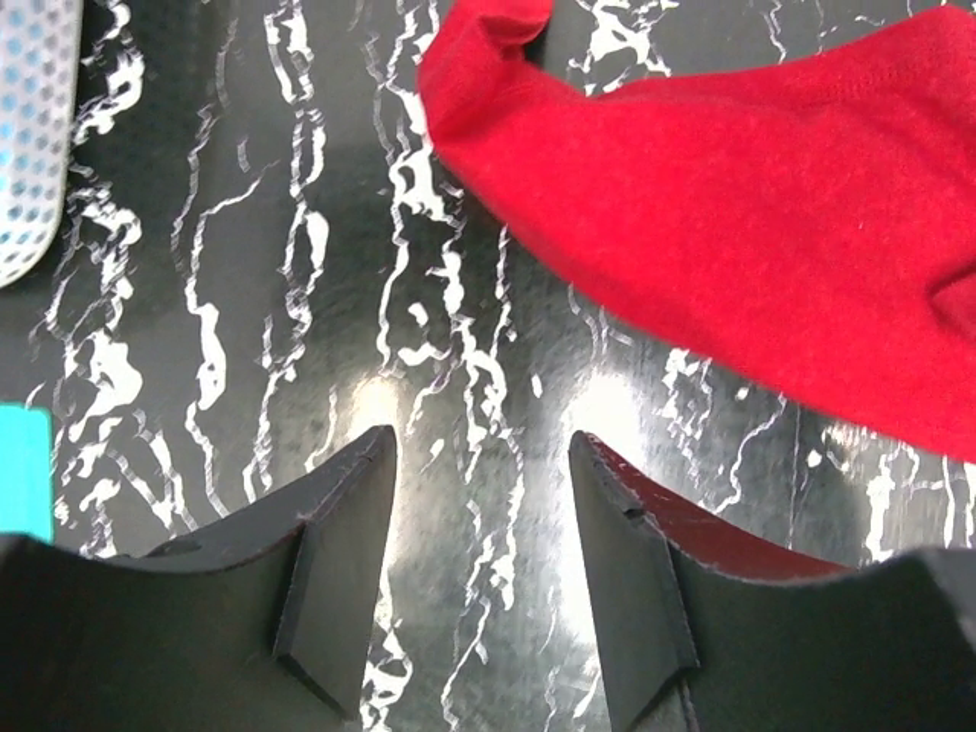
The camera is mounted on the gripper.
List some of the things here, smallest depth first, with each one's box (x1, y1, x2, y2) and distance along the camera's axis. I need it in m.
1. white perforated plastic basket: [0, 0, 82, 287], 0.254 m
2. red cloth: [419, 0, 976, 461], 0.263 m
3. turquoise plastic object: [0, 404, 53, 543], 0.313 m

